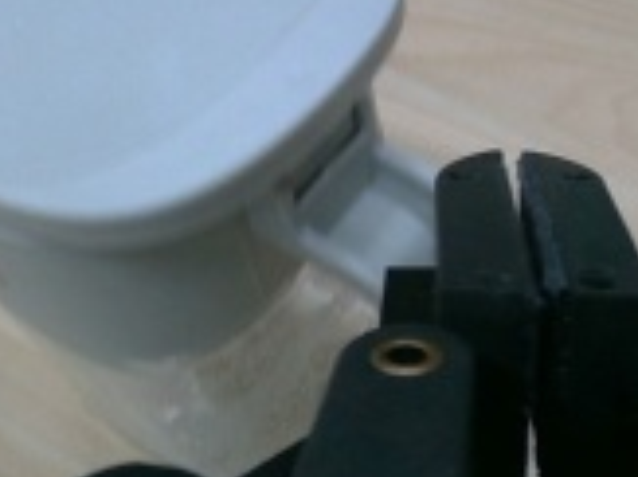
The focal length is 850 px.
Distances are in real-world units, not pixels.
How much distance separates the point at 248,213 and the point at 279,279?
0.012 metres

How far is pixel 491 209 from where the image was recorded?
9.3 cm

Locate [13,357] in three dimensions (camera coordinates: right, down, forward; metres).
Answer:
(-0.077, 0.030, 0.235)

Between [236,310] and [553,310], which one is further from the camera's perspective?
[236,310]

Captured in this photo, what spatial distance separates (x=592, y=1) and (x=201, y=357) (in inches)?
7.92

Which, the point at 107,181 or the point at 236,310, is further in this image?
the point at 236,310

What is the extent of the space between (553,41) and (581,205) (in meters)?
0.197

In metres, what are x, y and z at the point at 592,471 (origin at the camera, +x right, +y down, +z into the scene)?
(0.026, 0.022, 0.079)

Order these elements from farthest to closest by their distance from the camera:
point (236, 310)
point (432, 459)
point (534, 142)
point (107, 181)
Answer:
point (534, 142), point (236, 310), point (107, 181), point (432, 459)

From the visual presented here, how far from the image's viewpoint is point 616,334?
7.5 cm

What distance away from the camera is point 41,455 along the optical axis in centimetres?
21.8

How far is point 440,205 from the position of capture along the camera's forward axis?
0.094 metres

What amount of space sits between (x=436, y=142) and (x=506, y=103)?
2.7 cm

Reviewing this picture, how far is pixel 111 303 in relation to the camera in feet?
0.421

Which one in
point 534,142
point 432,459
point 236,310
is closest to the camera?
point 432,459

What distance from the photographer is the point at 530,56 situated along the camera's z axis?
26.9 cm

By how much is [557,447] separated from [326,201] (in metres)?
0.050

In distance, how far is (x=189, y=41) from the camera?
0.404 feet

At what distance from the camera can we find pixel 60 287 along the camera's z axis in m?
0.127

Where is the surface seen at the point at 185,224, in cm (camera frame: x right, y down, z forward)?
(-1.6, -0.2, 11.0)

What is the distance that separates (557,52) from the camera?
268 millimetres

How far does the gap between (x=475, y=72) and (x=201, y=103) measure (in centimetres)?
17.0

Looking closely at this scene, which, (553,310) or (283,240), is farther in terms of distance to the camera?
(283,240)
